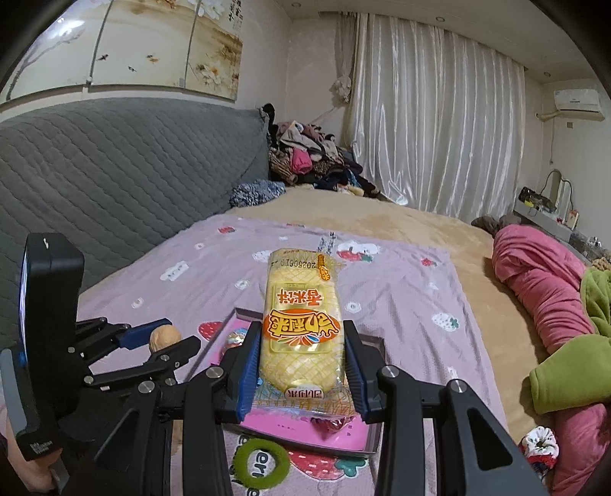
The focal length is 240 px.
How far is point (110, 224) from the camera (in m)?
0.552
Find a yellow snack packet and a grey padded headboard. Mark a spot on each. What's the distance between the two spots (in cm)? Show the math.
Yellow snack packet: pixel (302, 343), depth: about 10.0 cm
Grey padded headboard: pixel (117, 174), depth: about 54.4 cm
Difference across the image: about 69.2 cm
Depth difference = 54.4 - 10.0 = 44.4 cm
Distance = sqrt(difference across the image^2 + depth difference^2) = sqrt(69.2^2 + 44.4^2) = 82.2 cm
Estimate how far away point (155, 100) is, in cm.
66.5
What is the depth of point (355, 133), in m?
2.104
